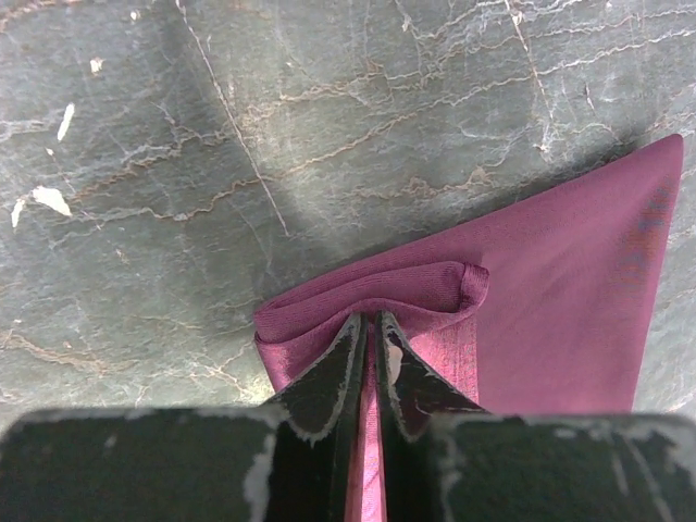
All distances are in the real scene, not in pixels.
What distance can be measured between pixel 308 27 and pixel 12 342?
102mm

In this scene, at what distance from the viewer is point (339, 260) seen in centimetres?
14.3

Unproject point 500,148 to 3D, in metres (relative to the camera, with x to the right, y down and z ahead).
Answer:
(0.050, -0.036, 0.149)

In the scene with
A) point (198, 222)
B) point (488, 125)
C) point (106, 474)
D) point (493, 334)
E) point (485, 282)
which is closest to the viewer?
point (106, 474)

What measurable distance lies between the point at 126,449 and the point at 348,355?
2.92 inches

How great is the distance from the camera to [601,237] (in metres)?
0.189

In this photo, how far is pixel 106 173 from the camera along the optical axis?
0.106m

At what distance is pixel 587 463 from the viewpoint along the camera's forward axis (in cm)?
3.0

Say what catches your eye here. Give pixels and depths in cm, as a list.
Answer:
- small roll (419,287): 15.5 cm

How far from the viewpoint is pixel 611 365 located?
0.797 feet

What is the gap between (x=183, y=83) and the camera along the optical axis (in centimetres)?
10.4

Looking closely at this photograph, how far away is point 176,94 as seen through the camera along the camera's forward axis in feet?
0.344

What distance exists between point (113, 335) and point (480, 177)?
117 mm

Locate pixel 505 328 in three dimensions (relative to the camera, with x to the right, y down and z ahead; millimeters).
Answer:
(65, 28, 191)

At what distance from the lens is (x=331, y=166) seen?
128 millimetres

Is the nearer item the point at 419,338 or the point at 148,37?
the point at 148,37

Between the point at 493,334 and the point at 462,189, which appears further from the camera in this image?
the point at 493,334
